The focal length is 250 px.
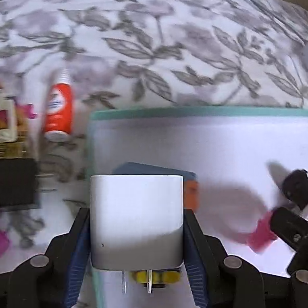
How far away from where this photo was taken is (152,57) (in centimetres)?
27.0

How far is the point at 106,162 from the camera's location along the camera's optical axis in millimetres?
212

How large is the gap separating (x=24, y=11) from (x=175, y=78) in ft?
0.754

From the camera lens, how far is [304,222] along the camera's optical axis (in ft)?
0.428

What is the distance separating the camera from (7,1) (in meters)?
0.273

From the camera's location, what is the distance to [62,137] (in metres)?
0.206

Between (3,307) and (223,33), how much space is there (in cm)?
36.8

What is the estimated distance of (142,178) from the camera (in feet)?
0.340

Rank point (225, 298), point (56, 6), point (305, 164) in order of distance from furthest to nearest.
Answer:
point (56, 6) → point (305, 164) → point (225, 298)

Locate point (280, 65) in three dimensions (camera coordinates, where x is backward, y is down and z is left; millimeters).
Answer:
(-316, -128, -190)

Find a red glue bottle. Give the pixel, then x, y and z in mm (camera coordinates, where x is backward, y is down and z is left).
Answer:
(59, 107), at (-204, -41, 82)

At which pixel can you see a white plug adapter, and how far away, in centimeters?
(137, 220), 10.0 centimeters

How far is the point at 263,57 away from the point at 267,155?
0.157m

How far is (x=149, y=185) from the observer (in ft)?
0.339

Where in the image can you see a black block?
(6, 183)

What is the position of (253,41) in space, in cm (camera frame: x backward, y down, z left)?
(-31.8, -16.3, -15.0)

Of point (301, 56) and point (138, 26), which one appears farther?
point (301, 56)

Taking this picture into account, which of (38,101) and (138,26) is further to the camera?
(138,26)

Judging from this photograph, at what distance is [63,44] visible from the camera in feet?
0.837

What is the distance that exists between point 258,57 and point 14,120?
31.2 centimetres
